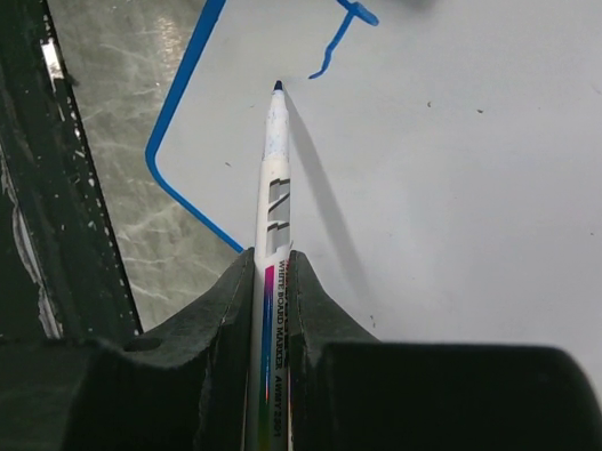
What depth would a depth sensor at the camera report for the surface at (303, 233)?
[A] 11.4 inches
[B] 8.0 inches
B
What's the distance to the surface at (471, 109) from the camera position?
[A] 11.0 inches
[B] 5.3 inches
[C] 2.5 inches
B
the depth at the surface at (400, 258)?
[A] 7.3 inches
[B] 1.6 inches
[C] 3.4 inches
[D] 0.7 inches
A
Which one is less deep in the scene, the surface at (50, 134) or the surface at (534, 78)?
[A] the surface at (534, 78)
[B] the surface at (50, 134)
A
How far does the camera sit from the surface at (134, 184)?
[A] 13.2 inches
[B] 19.5 inches
A
